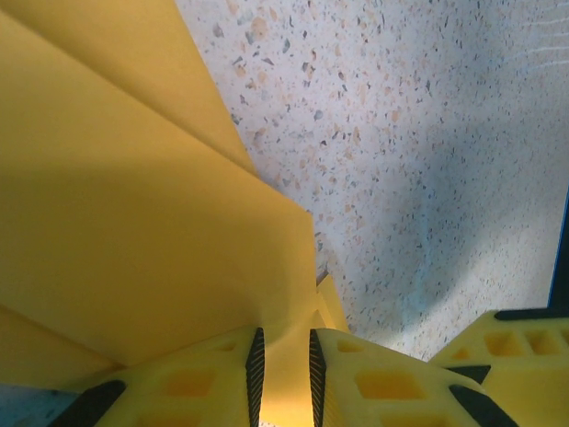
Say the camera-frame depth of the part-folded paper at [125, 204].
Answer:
Its depth is about 0.065 metres.
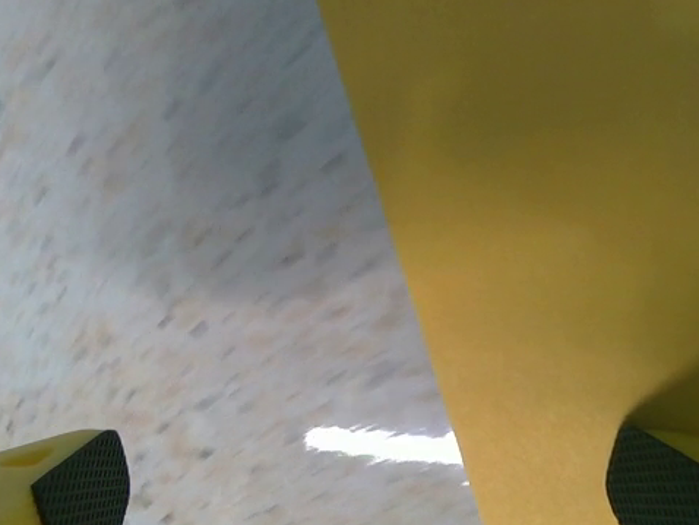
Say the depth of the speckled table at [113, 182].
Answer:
Its depth is about 0.116 metres.
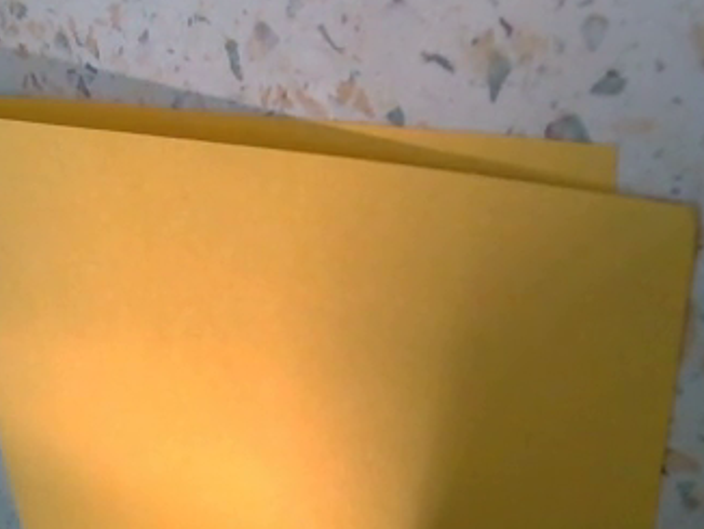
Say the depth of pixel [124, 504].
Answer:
Its depth is about 0.118 metres.
